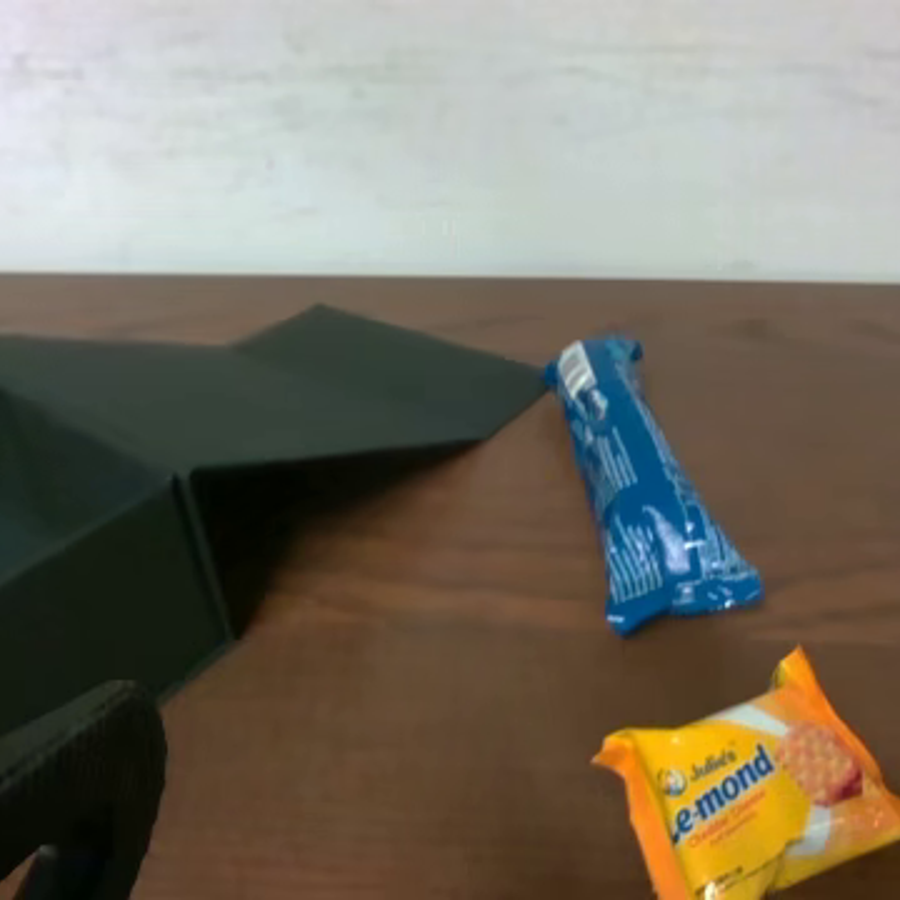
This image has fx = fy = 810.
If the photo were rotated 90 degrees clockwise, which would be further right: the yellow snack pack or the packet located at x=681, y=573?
the packet

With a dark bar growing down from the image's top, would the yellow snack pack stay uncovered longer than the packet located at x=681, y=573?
yes

